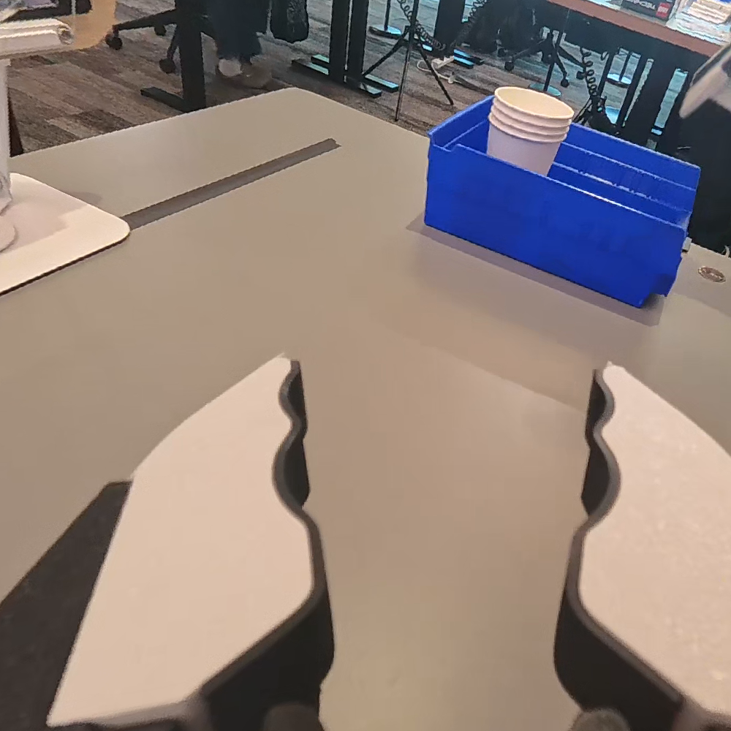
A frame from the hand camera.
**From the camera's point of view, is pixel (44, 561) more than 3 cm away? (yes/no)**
yes

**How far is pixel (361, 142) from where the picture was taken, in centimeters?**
about 86 cm

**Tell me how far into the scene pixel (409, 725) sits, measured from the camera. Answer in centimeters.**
about 28 cm

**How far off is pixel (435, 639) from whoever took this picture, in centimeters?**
about 31 cm

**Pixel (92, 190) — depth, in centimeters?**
about 65 cm

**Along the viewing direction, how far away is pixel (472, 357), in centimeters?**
about 51 cm

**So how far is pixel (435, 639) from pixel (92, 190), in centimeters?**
about 56 cm

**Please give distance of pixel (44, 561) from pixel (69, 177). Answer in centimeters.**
about 67 cm

